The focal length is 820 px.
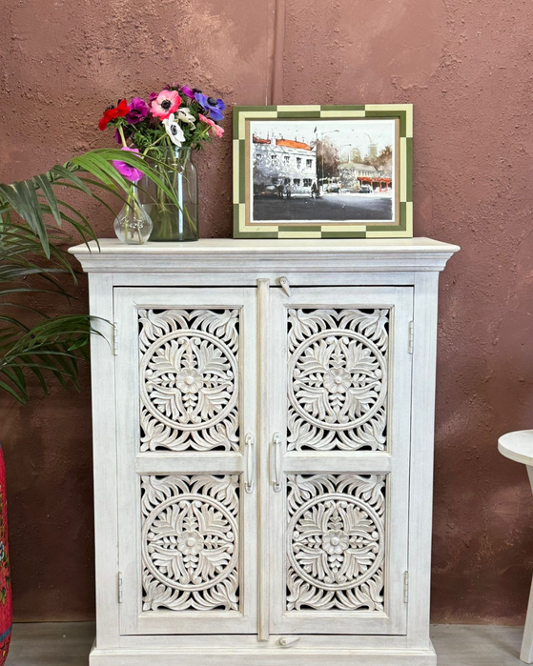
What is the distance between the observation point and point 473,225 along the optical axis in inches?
101

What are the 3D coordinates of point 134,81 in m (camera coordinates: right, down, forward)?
(-0.40, -0.77, 2.48)

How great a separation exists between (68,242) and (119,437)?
683 mm

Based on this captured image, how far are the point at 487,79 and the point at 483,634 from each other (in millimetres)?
1751

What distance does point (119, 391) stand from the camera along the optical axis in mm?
2217

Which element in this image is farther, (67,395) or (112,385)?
(67,395)

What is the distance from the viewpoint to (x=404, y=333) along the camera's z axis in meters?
2.21

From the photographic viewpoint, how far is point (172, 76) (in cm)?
249

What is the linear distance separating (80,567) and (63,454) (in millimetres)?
386

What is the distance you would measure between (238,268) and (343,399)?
0.46m

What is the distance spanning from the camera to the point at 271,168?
248cm

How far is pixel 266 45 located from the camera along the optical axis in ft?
8.15

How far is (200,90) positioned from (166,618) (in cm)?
155

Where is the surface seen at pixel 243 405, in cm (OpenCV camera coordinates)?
(-6, 20, 223)

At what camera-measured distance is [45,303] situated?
2.57 metres

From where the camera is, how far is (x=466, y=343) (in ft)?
8.55

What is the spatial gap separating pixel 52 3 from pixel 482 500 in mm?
2058

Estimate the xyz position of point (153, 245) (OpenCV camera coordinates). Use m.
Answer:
(-0.30, -0.24, 2.19)

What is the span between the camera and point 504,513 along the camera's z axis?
267cm
